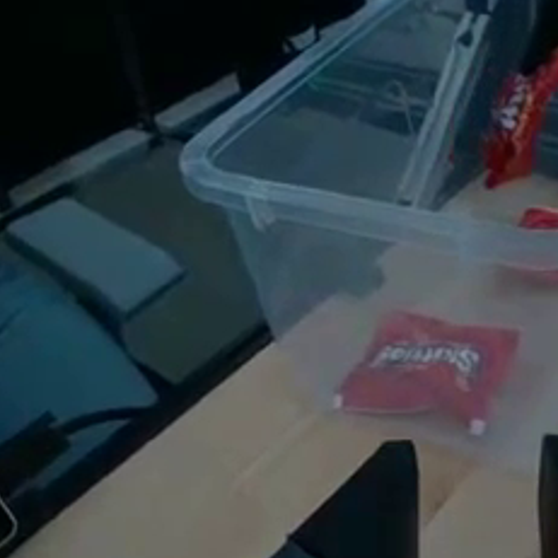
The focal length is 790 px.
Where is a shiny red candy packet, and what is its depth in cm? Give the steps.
Pixel: (433, 368)
Opposite edges: (364, 358), (504, 383)
Span in pixels = √((504 − 364)² + (383 − 358)²) = 142 px
True span ≈ 6.7 cm
Distance = focal length × true span ÷ span in pixels = 790 × 6.7 ÷ 142 = 37.3 cm
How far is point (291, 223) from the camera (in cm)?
31.0
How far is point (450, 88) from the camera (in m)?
0.517
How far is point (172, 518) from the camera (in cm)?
37.7
